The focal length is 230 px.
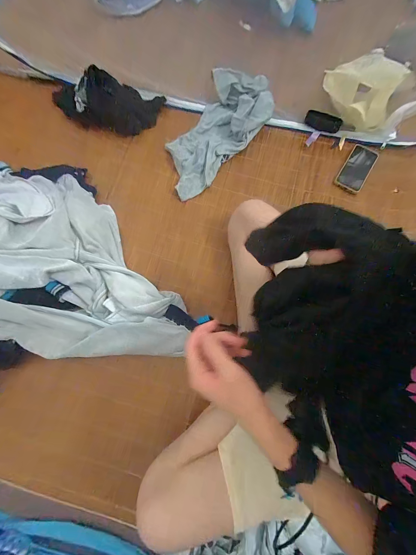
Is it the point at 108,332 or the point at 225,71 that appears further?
the point at 225,71

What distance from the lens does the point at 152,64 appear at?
1.13m

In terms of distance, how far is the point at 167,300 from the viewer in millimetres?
552

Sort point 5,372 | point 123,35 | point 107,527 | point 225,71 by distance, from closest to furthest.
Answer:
1. point 107,527
2. point 5,372
3. point 225,71
4. point 123,35

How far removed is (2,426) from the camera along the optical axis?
20.48 inches

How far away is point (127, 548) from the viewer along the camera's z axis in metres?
0.43

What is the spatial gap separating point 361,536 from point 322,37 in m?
1.43

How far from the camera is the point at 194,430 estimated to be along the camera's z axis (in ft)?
1.39

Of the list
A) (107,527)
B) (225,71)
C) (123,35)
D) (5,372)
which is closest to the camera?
(107,527)

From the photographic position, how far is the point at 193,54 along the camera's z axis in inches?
42.38

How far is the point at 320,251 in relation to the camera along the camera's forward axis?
28.7cm

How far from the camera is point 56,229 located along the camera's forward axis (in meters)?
0.60

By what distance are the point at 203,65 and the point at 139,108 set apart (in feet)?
1.93

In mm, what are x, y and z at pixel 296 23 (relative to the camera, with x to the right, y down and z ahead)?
(316, -882, 854)

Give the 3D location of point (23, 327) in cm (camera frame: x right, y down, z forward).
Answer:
(-40.0, 11.3, 52.7)

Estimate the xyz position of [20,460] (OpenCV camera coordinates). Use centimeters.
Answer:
(-39.5, 39.1, 49.4)

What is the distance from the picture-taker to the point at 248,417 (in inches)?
9.93

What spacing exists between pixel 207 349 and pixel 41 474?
523 millimetres

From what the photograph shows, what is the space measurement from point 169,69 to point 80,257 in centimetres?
105.1

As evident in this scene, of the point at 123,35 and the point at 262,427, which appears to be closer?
the point at 262,427

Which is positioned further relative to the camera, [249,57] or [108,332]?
[249,57]

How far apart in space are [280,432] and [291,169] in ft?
2.31

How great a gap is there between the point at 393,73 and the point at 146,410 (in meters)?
1.05
